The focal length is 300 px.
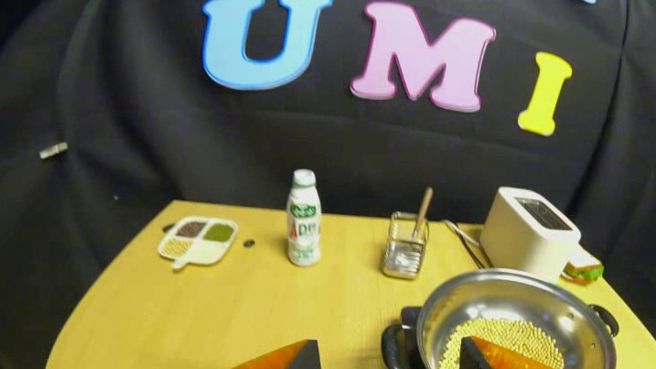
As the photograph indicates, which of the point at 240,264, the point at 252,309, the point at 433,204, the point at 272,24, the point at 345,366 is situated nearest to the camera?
the point at 345,366

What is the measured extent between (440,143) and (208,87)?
0.662m

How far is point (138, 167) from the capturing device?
755 millimetres

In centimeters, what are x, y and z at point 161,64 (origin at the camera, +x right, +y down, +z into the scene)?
(-47.9, -37.9, 65.3)

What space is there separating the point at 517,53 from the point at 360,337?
0.894 m

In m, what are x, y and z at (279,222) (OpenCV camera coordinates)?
(-0.124, 0.104, 0.723)

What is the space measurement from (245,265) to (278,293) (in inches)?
4.36

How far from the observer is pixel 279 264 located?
1.846 feet

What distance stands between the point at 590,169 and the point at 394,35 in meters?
0.899

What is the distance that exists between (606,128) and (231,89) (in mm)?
1250

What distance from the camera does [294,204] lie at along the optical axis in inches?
20.25

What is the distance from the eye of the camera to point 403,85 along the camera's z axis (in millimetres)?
709

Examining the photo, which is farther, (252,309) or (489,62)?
(489,62)

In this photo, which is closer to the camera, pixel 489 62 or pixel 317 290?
pixel 317 290

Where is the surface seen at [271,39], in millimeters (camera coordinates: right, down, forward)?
(-163, -418, 659)

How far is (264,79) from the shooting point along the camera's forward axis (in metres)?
0.697

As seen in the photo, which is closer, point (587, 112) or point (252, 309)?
point (252, 309)

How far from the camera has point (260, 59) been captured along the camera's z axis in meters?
0.677

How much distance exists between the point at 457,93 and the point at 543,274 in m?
0.561

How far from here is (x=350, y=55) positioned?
68.1cm

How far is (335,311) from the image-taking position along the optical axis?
0.442 meters

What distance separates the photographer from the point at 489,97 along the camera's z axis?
0.701 metres

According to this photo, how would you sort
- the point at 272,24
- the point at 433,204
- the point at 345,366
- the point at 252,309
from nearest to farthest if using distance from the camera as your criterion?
the point at 345,366, the point at 252,309, the point at 272,24, the point at 433,204
